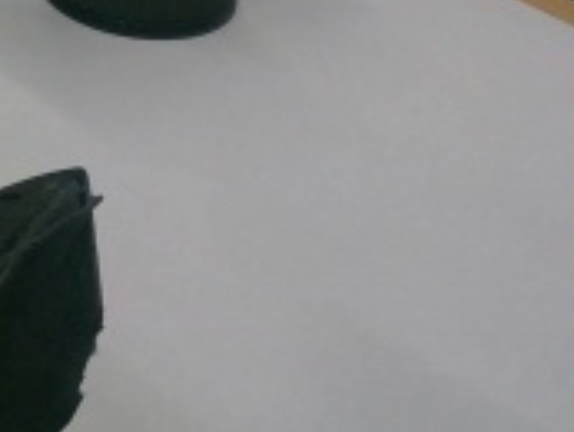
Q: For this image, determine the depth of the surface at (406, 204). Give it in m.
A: 0.244 m
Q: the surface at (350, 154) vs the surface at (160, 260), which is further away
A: The surface at (350, 154)
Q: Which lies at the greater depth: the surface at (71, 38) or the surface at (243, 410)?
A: The surface at (71, 38)
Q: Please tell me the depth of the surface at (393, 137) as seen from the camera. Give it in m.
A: 0.271 m
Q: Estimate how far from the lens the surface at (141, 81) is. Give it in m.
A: 0.268 m
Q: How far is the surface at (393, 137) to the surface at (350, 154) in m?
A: 0.023 m
